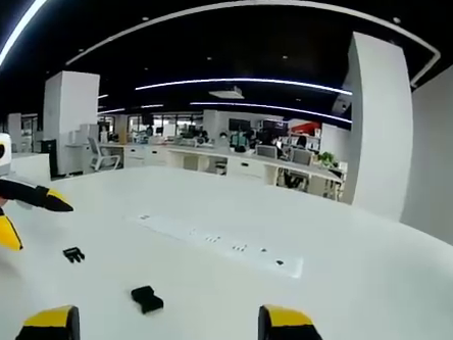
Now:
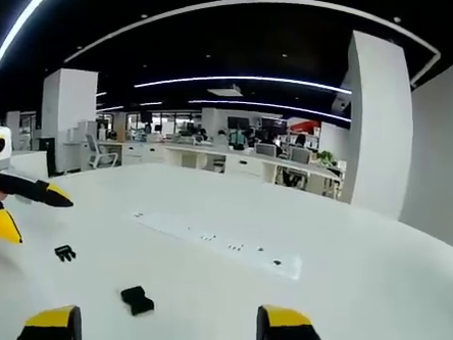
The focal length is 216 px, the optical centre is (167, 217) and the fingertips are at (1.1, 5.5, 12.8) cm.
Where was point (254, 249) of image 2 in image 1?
[257, 250]
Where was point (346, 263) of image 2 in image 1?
[346, 264]
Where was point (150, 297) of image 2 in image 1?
[159, 296]
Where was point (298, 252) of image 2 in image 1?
[301, 254]
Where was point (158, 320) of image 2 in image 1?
[166, 318]
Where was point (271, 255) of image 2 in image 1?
[274, 256]
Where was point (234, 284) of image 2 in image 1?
[238, 284]
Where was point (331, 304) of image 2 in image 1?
[331, 303]
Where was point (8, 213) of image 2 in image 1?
[8, 220]
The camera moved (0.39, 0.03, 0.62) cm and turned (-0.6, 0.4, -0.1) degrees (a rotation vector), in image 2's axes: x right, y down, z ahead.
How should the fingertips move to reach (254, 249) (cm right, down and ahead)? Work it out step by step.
Match in image 1: (257, 250)
Lens distortion: small
Without the rotation = (257, 250) rotated by (0.6, -0.4, 0.1) degrees = (255, 248)
Shift in x = 255 − 254 = 1 px, too small to triangulate
Depth by eye ≈ 26.7 cm
Right of the camera ≈ 11.5 cm
Down from the camera ≈ 4.3 cm
From the fingertips = (right, down, depth) − fingertips = (11.5, 4.3, 26.7) − (1.1, 5.5, 12.8) = (10.4, -1.2, 13.9) cm
Would closing now pinch that exact spot? no
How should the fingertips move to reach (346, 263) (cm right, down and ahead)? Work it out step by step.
Match in image 1: (346, 264)
Lens distortion: too large to triangulate
Depth by eye ≈ 22.4 cm
Right of the camera ≈ 25.6 cm
Down from the camera ≈ 6.7 cm
From the fingertips = (right, down, depth) − fingertips = (25.6, 6.7, 22.4) − (1.1, 5.5, 12.8) = (24.5, 1.2, 9.6) cm
Would closing now pinch that exact spot? no
